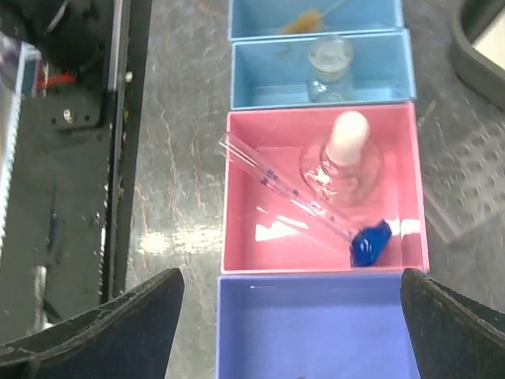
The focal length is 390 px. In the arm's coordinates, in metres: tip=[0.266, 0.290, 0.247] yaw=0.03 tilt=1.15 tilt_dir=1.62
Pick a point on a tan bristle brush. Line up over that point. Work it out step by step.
Tan bristle brush: at (309, 22)
Going straight down, the gripper lands at: (302, 318)
Error right in the image ~ 0.011 m
Error up in the image ~ 0.304 m
Image right, in the arm's axes = (cos(yaw), sin(yaw)) = (cos(0.03), sin(0.03)) = (1.000, 0.030)
Image up, in the arm's axes = (-sin(yaw), cos(yaw)) = (-0.030, 1.000)
Move = error right * image right + error up * image up = 0.011 * (1.000, 0.030) + 0.304 * (-0.030, 1.000) = (0.002, 0.304) m
New position = tip + move = (0.266, 0.290) + (0.002, 0.304) = (0.268, 0.594) m
Distance to move = sqrt(0.002**2 + 0.304**2) = 0.304 m
Lined up before the move (within 0.02 m)? 0.304 >= 0.02, so no
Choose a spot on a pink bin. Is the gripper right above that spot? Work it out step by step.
Pink bin: at (263, 242)
Going straight down, the gripper lands at: (302, 318)
Error right in the image ~ -0.039 m
Error up in the image ~ 0.075 m
Image right, in the arm's axes = (cos(yaw), sin(yaw)) = (cos(0.03), sin(0.03)) = (1.000, 0.030)
Image up, in the arm's axes = (-sin(yaw), cos(yaw)) = (-0.030, 1.000)
Move = error right * image right + error up * image up = -0.039 * (1.000, 0.030) + 0.075 * (-0.030, 1.000) = (-0.041, 0.074) m
New position = tip + move = (0.266, 0.290) + (-0.041, 0.074) = (0.225, 0.364) m
Distance to move = sqrt((-0.041)**2 + 0.074**2) = 0.085 m
Lined up (within 0.02 m)? 0.085 >= 0.02, so no
